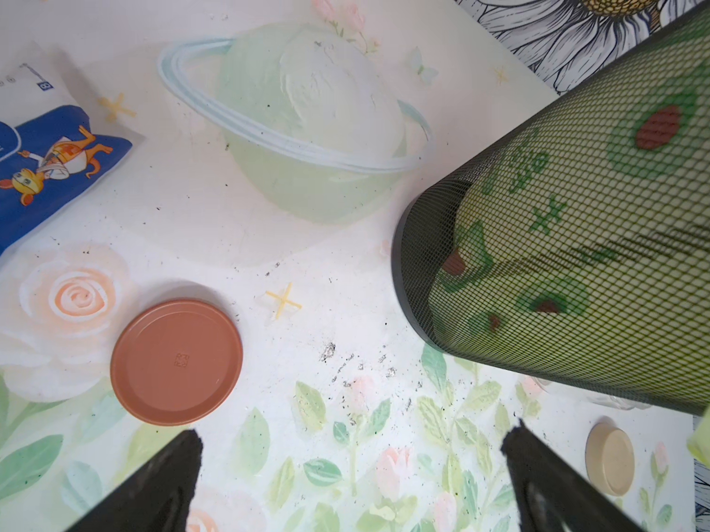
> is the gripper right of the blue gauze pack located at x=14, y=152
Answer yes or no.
yes
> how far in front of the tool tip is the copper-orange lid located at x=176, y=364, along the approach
10.2 centimeters
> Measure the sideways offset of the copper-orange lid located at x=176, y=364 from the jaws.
left: 12.4 centimeters
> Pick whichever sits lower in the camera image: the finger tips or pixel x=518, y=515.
pixel x=518, y=515
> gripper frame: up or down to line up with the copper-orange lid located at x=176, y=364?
down
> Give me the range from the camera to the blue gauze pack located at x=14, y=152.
17.6 centimeters
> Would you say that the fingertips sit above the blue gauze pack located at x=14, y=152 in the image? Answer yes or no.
no
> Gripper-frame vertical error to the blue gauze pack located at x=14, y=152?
up: 6.4 centimeters
